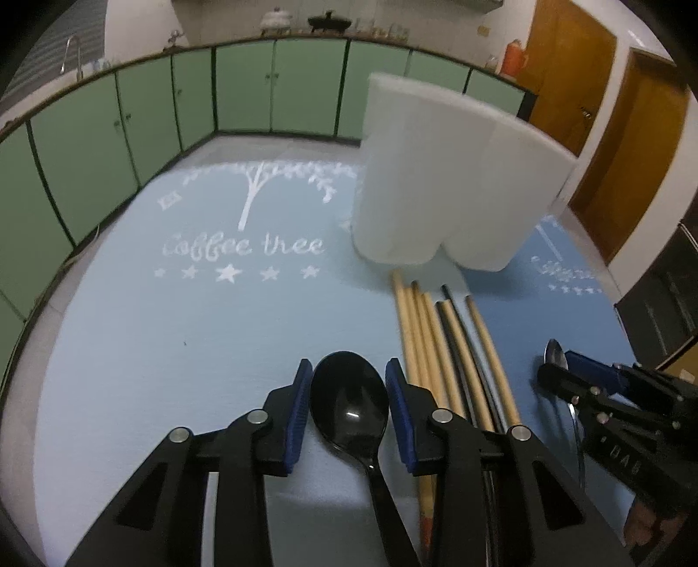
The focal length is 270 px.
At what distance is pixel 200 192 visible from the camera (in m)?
0.225

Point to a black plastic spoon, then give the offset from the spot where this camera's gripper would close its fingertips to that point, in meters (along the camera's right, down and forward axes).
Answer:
[350, 401], offset (0.001, 0.013, -0.017)

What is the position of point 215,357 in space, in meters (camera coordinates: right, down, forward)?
(-0.075, 0.034, 0.134)

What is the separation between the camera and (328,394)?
0.116m

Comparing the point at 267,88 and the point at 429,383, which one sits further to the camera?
the point at 267,88

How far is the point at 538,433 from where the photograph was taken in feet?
0.410

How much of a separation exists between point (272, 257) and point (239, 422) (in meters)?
0.130

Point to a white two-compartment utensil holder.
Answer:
(450, 182)

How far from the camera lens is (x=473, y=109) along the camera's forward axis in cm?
10.0

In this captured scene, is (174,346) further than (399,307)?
No

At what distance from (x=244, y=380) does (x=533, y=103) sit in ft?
6.500

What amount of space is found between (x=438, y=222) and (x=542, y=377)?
127 millimetres

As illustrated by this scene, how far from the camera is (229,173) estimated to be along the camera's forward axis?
9.81 inches

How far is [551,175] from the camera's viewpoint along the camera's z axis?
128mm

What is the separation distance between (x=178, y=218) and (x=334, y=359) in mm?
193

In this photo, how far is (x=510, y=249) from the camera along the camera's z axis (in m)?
0.192

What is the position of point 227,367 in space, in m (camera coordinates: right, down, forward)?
(-0.066, 0.039, 0.132)

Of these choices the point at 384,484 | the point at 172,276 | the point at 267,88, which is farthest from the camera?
the point at 267,88

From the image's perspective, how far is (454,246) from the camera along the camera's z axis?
7.95 inches
